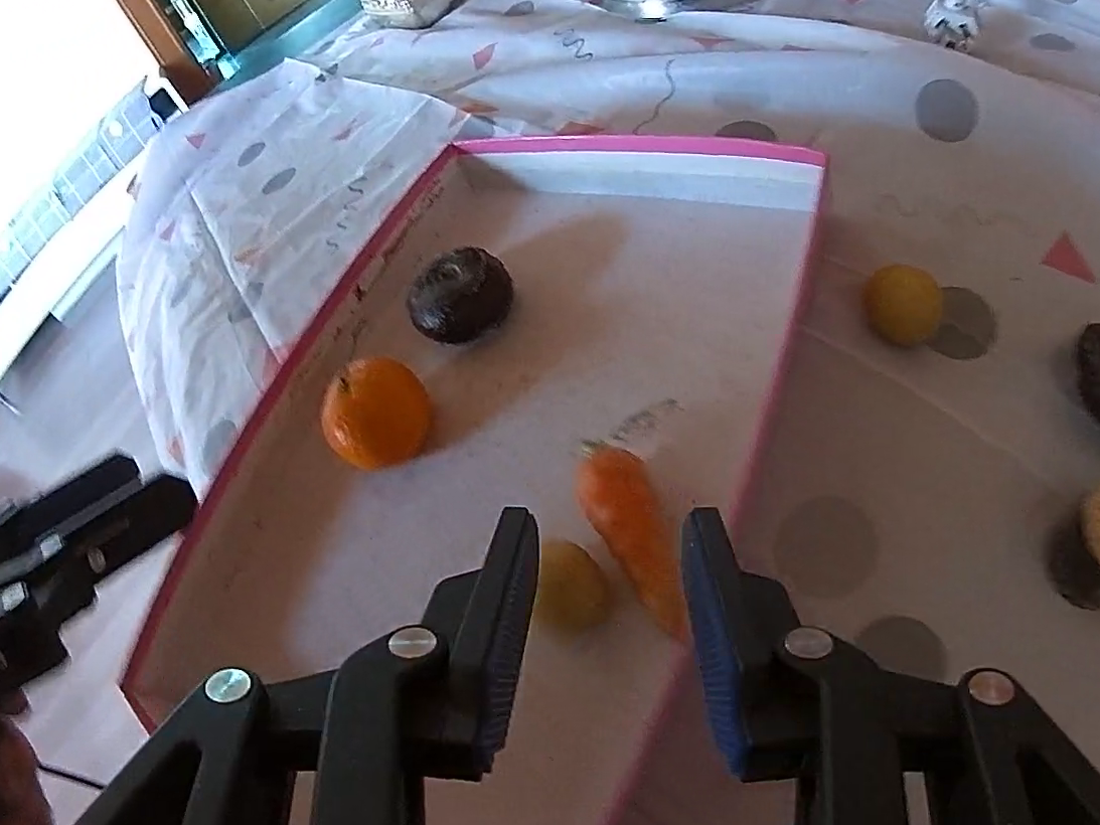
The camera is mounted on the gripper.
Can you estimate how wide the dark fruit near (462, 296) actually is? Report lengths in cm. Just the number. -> 4.3
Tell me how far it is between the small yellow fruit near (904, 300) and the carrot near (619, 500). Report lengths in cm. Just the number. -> 11.0
